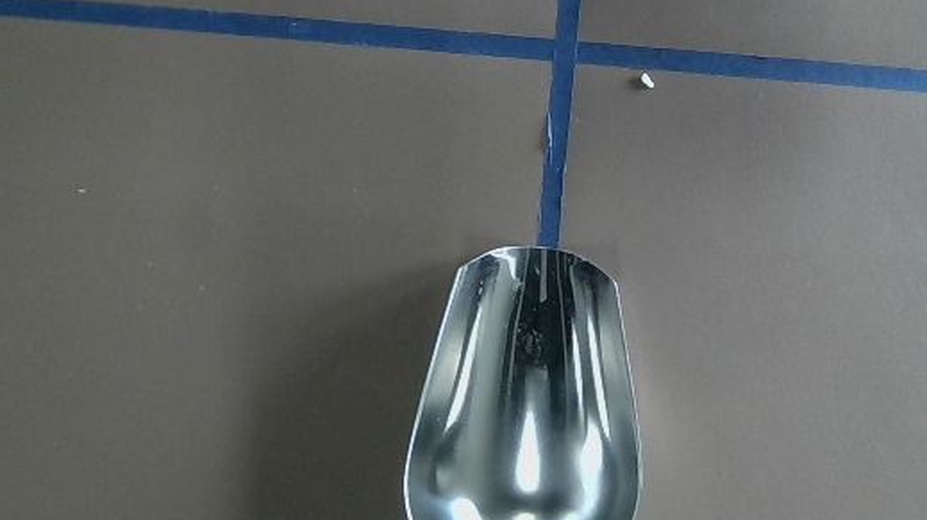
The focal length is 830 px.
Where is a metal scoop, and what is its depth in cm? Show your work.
Position in the image: (522, 469)
Opposite edges: (410, 452), (634, 506)
Span in pixels = √((634 − 410)² + (506 − 452)²) = 230 px
Actual span ≈ 9.6 cm
Distance = focal length × actual span / span in pixels = 830 × 9.6 / 230 = 34.6 cm
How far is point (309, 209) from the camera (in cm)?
37.5
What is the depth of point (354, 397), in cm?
37.8
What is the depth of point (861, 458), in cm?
37.8
